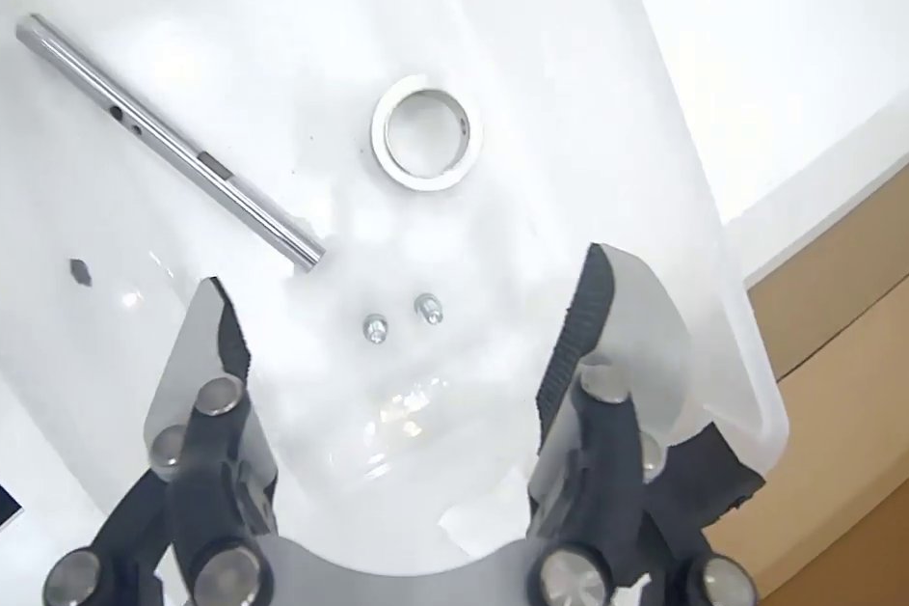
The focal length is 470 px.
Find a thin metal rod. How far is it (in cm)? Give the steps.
Location: (168, 144)
Edges: (20, 19), (318, 261)
Size in the image = sqrt((318 - 20)^2 + (261 - 19)^2) = 384 px
True size: about 16.1 cm
Depth = focal length * true size / size in the image = 470 * 16.1 / 384 = 19.7 cm
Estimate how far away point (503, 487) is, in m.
0.255
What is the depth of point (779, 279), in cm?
25.3
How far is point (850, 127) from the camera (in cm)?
26.2
